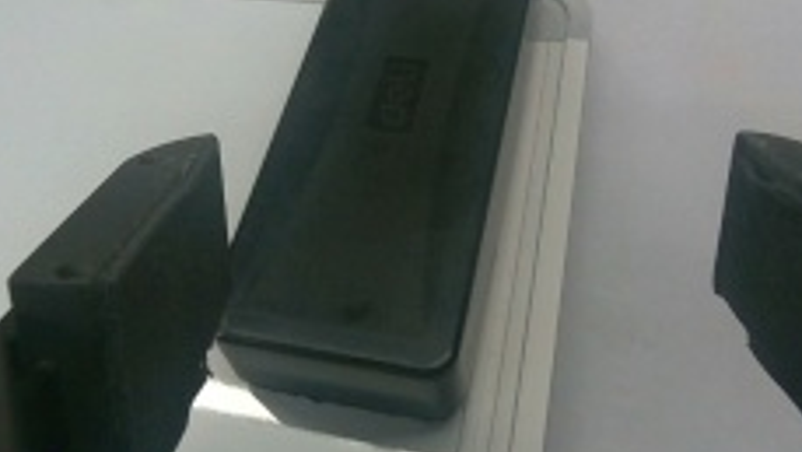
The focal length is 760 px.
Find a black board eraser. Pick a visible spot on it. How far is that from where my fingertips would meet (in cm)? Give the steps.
Where the fingertips would meet: at (478, 250), depth ~ 11.2 cm
Black board eraser: at (355, 254), depth ~ 14.8 cm
Forward = object depth - fingertip depth = 14.8 - 11.2 = 3.6 cm
Right of the fingertips ~ -2.1 cm
Down from the fingertips ~ 0.3 cm
Total distance = sqrt(forward**2 + right**2 + down**2) = sqrt(3.6**2 + (-2.1)**2 + 0.3**2) = 4.2 cm
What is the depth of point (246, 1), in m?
0.233
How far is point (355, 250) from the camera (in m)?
0.148
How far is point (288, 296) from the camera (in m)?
0.144
